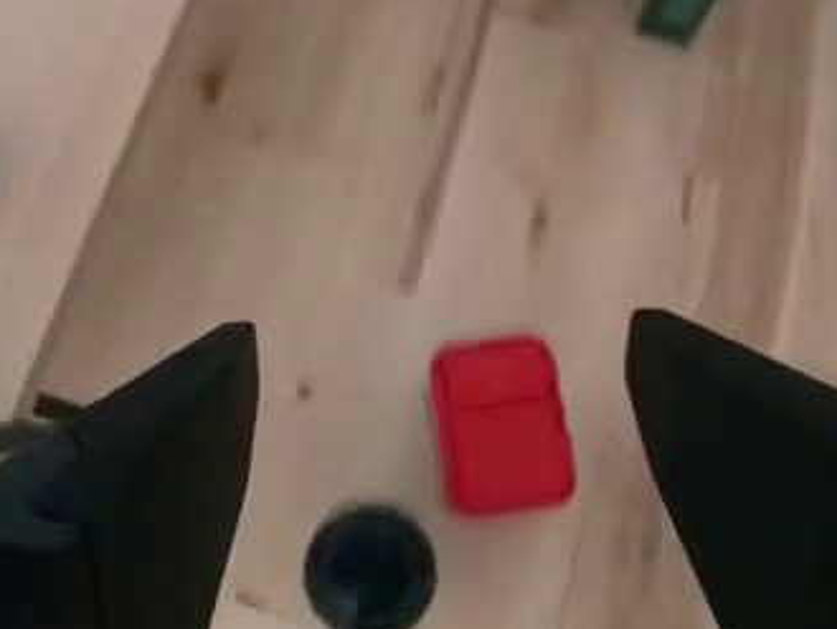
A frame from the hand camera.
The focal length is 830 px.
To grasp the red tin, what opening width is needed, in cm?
4.8
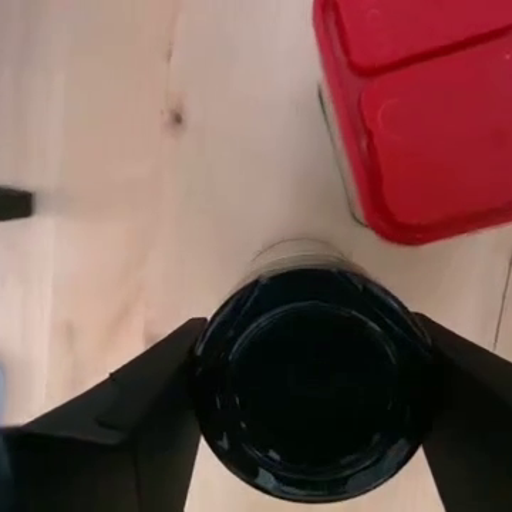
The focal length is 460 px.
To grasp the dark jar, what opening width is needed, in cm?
4.4
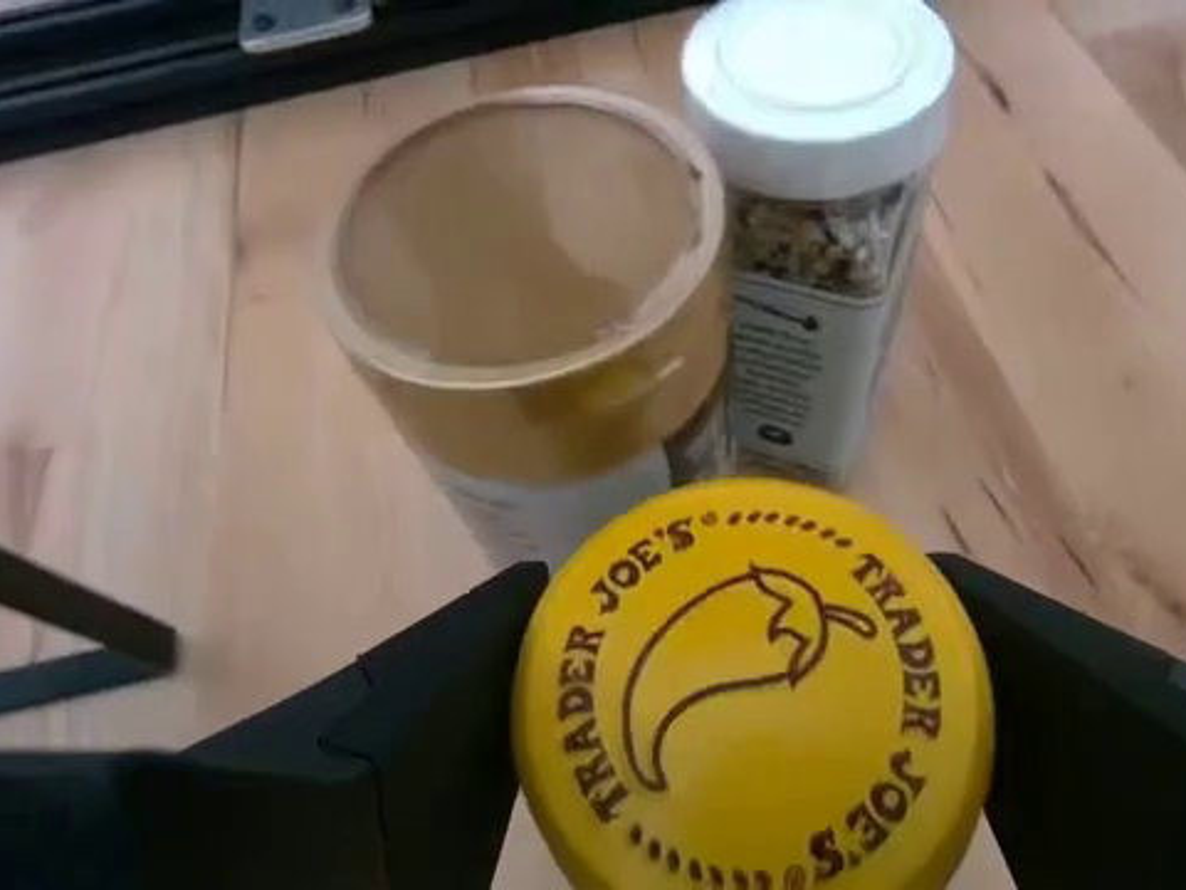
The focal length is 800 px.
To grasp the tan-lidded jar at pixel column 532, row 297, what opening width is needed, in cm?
5.5
